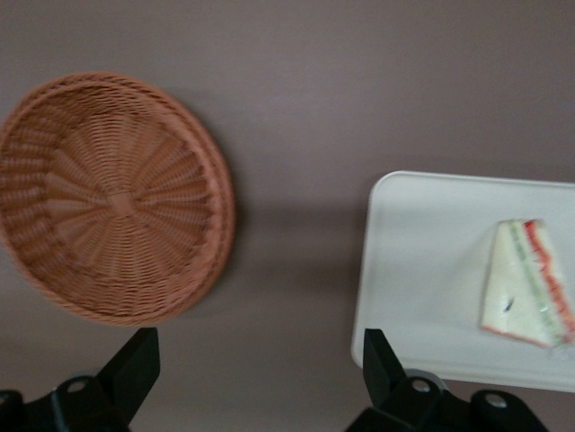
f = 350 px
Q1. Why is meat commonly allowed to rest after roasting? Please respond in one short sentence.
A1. Resting helps the meat retain its juices when it is carved.

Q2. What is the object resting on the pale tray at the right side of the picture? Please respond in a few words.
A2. A triangular sandwich

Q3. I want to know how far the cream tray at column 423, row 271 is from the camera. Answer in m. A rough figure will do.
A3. The cream tray at column 423, row 271 has a depth from the camera of 0.44 m.

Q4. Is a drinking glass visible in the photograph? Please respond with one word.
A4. No

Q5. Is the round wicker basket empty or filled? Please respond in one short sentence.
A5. The round wicker basket is empty.

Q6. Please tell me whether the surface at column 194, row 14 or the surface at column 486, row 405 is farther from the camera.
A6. Between the surface at column 486, row 405 and the surface at column 194, row 14, the one that lies farther from the camera is the surface at column 194, row 14.

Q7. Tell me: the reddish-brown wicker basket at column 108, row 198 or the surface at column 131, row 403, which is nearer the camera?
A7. Of the reddish-brown wicker basket at column 108, row 198 and the surface at column 131, row 403, nearest the camera position is the surface at column 131, row 403.

